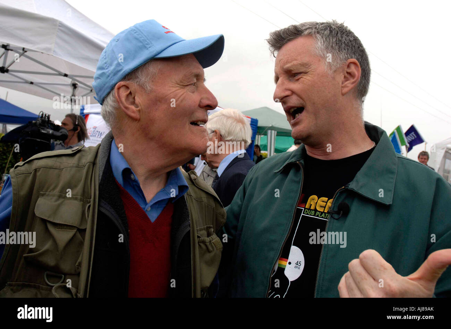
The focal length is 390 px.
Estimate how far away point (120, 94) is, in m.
0.88
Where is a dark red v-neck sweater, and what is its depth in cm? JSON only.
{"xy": [148, 249], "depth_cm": 82.6}
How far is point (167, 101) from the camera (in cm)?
86.2
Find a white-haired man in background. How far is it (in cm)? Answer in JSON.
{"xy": [228, 152], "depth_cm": 179.0}
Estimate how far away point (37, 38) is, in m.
1.90
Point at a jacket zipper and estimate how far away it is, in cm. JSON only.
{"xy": [289, 230], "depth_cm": 89.9}
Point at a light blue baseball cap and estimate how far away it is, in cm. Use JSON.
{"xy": [147, 50], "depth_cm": 85.4}
